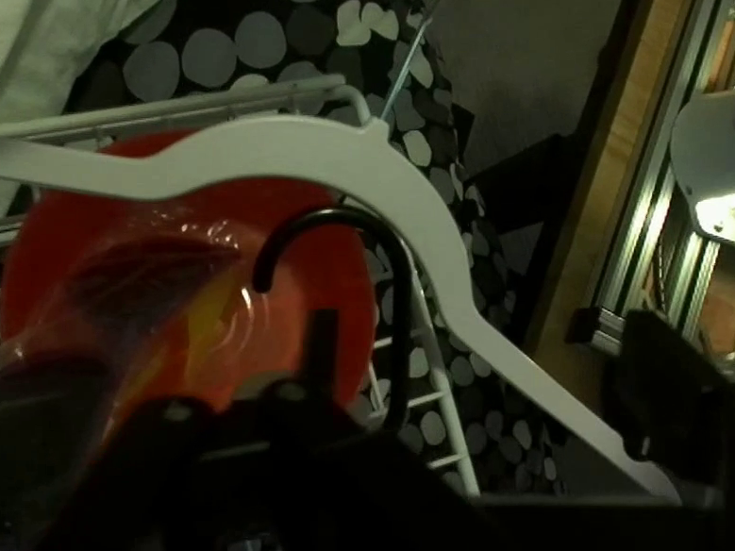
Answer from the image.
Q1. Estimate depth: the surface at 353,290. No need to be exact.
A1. The depth is 0.25 meters.

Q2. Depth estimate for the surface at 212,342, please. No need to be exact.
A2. Depth: 0.24 meters.

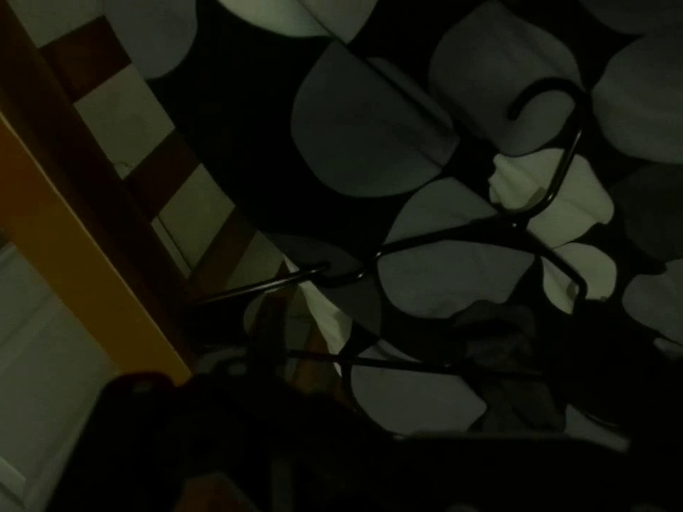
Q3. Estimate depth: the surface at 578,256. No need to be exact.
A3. The depth is 0.39 meters.

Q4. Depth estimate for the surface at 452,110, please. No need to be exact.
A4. Depth: 0.33 meters.

